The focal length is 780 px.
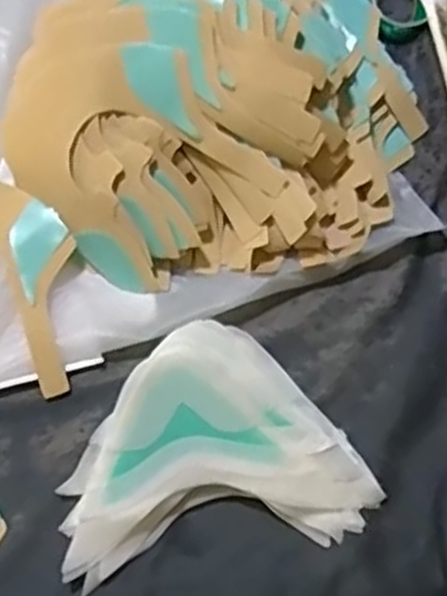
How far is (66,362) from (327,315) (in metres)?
0.196

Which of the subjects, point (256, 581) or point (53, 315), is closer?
point (256, 581)

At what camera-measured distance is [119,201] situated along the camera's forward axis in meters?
0.570

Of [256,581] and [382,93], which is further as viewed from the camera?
[382,93]

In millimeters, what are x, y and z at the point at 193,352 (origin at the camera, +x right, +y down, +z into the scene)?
(-21, 38, 535)

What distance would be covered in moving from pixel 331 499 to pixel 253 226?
8.05 inches

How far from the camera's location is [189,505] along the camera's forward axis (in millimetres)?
537

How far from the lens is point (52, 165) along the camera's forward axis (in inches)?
22.85

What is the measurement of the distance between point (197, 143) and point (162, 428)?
0.672ft

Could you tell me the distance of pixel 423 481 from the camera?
0.530 meters

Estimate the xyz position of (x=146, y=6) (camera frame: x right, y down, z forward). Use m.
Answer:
(-0.053, -0.202, 0.558)

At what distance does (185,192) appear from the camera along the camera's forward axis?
1.927 feet

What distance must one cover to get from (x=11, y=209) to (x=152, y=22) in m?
0.172

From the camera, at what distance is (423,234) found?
1.931 ft

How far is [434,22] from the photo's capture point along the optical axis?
0.519 metres

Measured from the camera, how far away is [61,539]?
1.750 ft

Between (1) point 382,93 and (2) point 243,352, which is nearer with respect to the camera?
(2) point 243,352

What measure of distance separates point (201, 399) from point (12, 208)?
210 mm

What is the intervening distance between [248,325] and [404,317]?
11.6 centimetres

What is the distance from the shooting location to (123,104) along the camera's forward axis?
1.848ft

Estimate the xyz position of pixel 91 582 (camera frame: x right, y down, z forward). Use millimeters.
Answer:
(-90, 194, 522)
